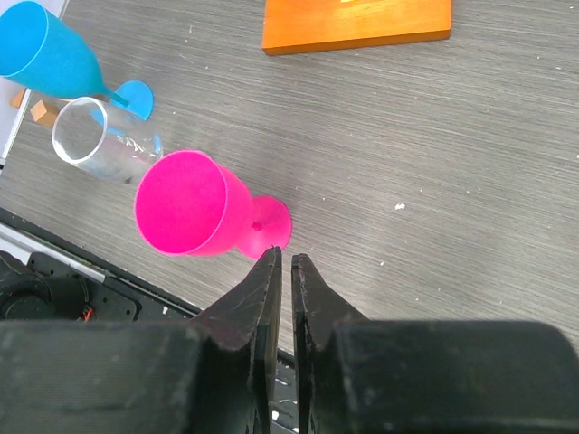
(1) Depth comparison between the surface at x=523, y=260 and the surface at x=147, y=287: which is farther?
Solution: That would be the surface at x=147, y=287.
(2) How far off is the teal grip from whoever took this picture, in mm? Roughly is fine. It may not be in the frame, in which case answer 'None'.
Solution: None
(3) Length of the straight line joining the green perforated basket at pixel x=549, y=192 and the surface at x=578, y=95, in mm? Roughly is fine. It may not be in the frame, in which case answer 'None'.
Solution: None
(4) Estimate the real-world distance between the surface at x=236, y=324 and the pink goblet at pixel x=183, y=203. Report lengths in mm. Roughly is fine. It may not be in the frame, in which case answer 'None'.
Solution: About 283 millimetres apart.
